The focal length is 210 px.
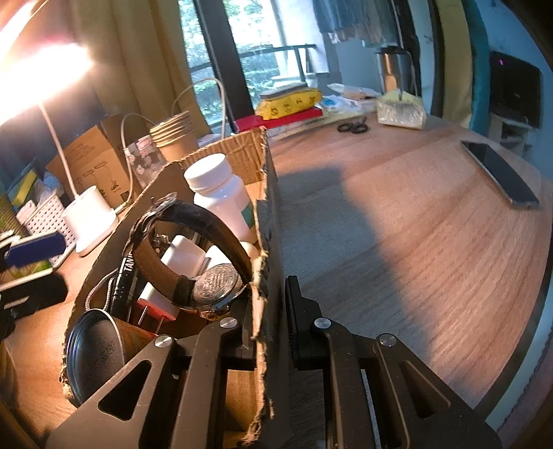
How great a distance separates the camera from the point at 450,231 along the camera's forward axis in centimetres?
14.1

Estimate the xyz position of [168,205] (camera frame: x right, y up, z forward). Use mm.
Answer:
(-48, 9, 90)

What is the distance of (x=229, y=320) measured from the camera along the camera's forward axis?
3.12 inches

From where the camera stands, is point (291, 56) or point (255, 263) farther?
point (291, 56)

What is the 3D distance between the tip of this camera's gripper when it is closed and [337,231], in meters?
0.080

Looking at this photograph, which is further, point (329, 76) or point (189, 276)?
point (329, 76)

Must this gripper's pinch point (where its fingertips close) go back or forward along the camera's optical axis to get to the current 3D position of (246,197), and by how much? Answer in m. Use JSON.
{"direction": "forward", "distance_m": 0.039}

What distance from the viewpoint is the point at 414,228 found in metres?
0.157

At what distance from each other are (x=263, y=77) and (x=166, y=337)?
2.481 metres

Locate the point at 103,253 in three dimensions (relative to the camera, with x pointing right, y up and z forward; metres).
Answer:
(-0.125, -0.020, 0.120)

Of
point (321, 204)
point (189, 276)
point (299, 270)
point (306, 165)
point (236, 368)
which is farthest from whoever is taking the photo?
point (306, 165)

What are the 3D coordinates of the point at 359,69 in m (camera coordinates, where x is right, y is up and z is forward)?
(0.963, 1.738, 1.743)

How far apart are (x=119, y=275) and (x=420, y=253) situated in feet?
0.742

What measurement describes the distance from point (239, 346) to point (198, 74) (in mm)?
2282

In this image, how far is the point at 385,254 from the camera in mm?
148

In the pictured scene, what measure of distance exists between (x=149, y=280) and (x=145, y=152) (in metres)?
0.275

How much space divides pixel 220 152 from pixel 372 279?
210 millimetres

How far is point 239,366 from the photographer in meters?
0.065

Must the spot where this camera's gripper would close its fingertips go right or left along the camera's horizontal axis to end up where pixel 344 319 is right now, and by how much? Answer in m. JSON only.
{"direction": "right", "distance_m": 0.044}

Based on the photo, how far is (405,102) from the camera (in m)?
0.286

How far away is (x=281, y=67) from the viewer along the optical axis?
1.835 m

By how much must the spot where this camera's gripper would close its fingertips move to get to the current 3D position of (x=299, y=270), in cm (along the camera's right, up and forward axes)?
(1.9, 0.3, 2.8)

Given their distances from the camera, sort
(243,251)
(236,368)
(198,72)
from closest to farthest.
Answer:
(236,368) → (243,251) → (198,72)

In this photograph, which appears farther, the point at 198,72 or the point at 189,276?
the point at 198,72

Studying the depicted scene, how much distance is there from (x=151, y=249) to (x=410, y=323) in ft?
0.537

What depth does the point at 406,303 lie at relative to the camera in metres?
0.115

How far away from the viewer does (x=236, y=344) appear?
7.0 cm
